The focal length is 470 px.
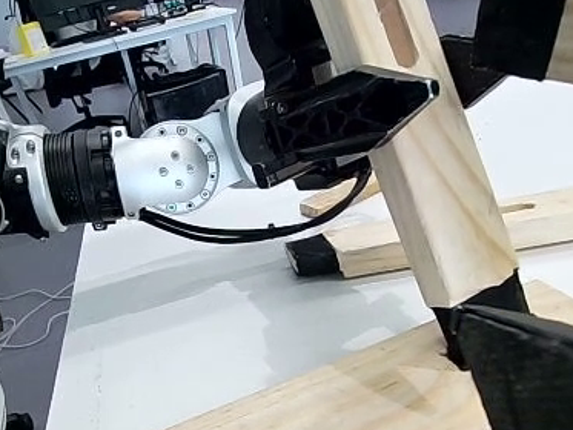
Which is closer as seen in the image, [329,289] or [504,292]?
[504,292]

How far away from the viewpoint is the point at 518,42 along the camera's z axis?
0.157 meters

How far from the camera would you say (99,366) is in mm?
251

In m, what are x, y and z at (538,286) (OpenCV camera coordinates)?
(0.114, 0.034, 0.226)

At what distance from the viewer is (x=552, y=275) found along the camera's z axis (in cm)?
27.3

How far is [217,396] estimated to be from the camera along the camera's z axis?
0.717 feet

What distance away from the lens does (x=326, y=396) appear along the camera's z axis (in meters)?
0.177

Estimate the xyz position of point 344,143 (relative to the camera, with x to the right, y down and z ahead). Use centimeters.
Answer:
(2.2, -2.7, 19.3)

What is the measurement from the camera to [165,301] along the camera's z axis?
0.306 m

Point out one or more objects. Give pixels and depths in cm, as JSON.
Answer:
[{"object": "held leg", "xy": [446, 197], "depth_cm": 19.0}]

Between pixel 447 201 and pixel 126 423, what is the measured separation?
0.574ft

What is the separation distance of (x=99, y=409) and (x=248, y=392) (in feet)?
0.257

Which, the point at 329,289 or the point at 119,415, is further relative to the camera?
the point at 329,289

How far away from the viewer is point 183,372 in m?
0.238

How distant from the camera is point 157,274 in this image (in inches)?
13.36

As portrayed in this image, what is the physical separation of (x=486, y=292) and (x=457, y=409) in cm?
5.0

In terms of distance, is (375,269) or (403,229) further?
(375,269)

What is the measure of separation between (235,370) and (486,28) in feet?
0.580
